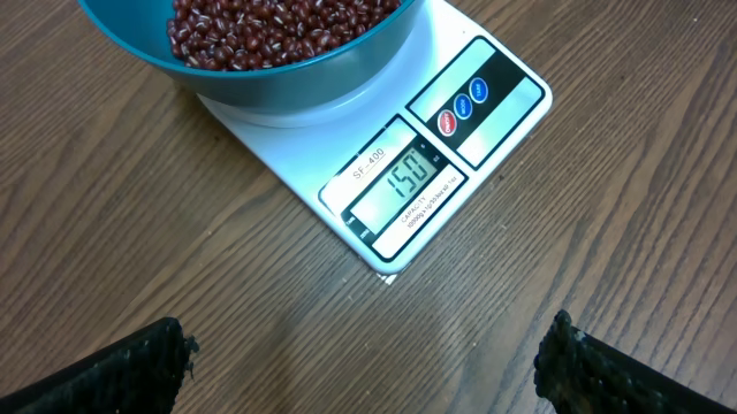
Q: Please report the distance between the lens and the display @ x=396, y=183. Answer in m.
A: 0.211 metres
Q: Identify whichever of the point at x=622, y=140 and the point at x=301, y=71 lies farther from the camera.
A: the point at x=622, y=140
Q: the depth at the point at x=129, y=288 (m)?
A: 0.221 metres
